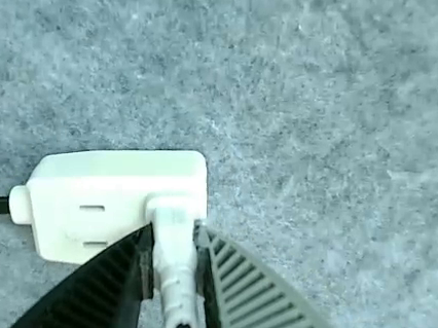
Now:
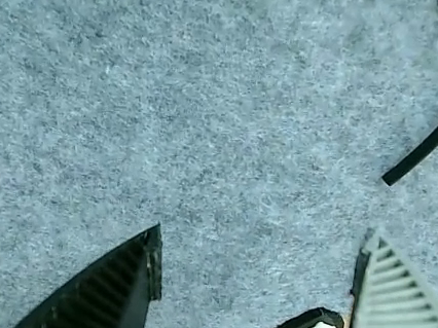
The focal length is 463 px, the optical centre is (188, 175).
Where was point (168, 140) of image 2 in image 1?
out of view
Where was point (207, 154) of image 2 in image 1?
out of view
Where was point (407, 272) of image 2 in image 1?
on the gripper
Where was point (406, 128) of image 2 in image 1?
out of view
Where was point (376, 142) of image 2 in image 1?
out of view
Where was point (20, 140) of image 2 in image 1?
out of view
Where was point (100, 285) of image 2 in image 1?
on the gripper
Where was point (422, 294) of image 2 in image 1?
on the gripper
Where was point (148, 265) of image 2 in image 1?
on the gripper
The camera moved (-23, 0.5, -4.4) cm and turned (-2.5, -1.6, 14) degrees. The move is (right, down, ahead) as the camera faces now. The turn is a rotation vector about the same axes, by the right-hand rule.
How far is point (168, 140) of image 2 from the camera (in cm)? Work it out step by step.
Match in image 1: out of view, so can't triangulate
Estimated depth ≈ 17.5 cm
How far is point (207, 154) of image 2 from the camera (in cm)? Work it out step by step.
Match in image 1: out of view, so can't triangulate
Estimated depth ≈ 17.8 cm
